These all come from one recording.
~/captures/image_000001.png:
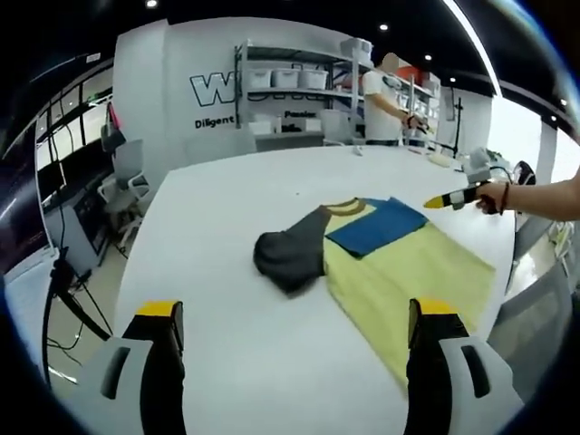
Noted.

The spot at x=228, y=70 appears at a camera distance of 74.4 in.
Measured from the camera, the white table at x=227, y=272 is 12.1 in away.
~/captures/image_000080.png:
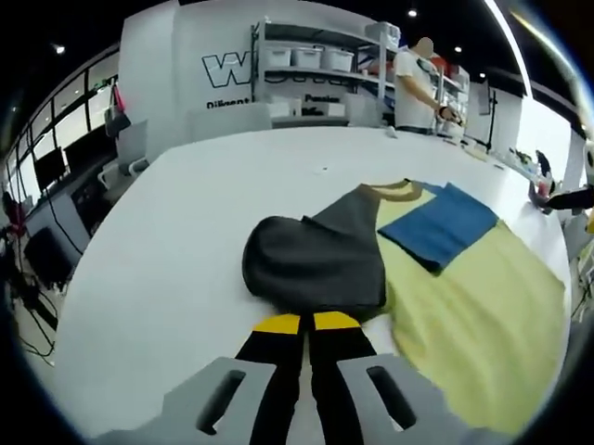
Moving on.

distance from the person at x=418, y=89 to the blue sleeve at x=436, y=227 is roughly 50.8 in
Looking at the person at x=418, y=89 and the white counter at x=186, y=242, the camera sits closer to the white counter.
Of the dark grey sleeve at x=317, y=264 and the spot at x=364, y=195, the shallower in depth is the dark grey sleeve at x=317, y=264.
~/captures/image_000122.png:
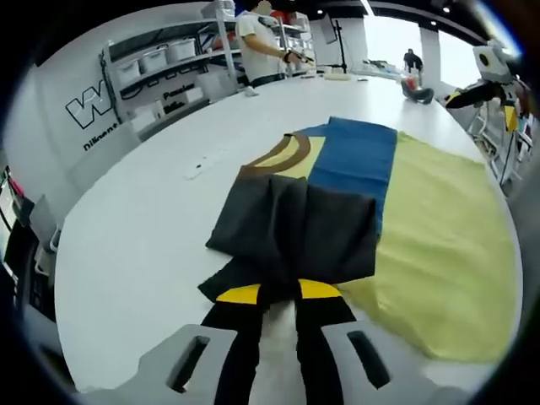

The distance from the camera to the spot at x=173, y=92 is 74.6 in.
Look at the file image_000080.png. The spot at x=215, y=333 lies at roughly 4.8 in from the camera.
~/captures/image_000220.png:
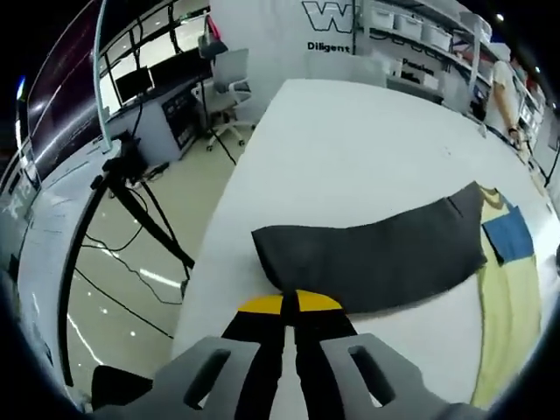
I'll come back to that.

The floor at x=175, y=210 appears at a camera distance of 50.9 in.
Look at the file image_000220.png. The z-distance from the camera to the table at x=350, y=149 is 12.1 in.
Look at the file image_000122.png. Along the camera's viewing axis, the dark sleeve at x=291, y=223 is 5.4 in out.
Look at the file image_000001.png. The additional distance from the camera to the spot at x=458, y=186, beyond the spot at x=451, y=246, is 13.8 in.
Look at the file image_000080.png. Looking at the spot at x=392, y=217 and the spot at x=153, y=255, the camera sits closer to the spot at x=153, y=255.
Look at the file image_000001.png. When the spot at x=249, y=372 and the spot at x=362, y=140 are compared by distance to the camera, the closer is the spot at x=249, y=372.
